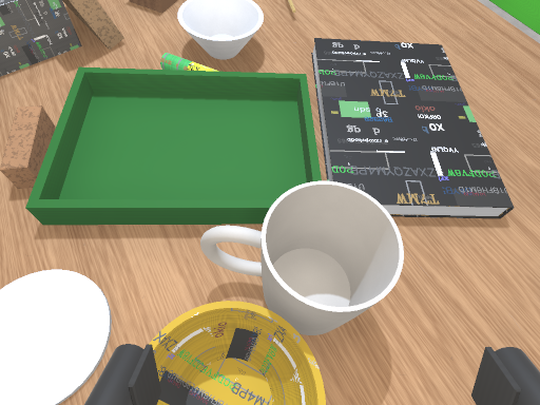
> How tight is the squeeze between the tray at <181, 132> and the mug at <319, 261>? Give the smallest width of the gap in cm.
around 1.9 cm
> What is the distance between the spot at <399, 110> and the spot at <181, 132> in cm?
around 21.6 cm
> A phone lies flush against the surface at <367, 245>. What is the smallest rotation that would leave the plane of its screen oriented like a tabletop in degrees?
around 86 degrees
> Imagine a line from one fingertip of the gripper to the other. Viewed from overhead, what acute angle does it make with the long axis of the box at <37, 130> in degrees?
around 80 degrees
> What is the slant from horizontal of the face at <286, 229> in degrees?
around 86 degrees
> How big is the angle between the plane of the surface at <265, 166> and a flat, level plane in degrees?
around 0 degrees
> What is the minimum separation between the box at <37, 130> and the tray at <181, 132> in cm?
around 1.0 cm
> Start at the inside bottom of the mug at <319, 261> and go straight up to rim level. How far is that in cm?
around 8.3 cm
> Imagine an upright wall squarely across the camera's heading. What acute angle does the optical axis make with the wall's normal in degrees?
around 58 degrees
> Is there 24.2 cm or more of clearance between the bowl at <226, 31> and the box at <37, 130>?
no
